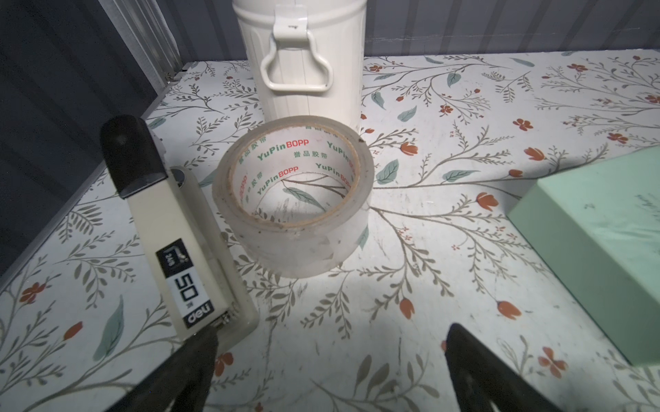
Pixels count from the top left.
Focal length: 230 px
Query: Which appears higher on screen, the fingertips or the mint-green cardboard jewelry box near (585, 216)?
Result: The mint-green cardboard jewelry box near (585, 216)
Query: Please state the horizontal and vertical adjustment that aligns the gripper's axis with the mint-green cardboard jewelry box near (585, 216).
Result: Right by 13.9 centimeters, up by 2.7 centimeters
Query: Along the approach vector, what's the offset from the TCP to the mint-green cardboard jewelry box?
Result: About 4.6 centimeters
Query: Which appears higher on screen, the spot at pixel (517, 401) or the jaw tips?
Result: The jaw tips
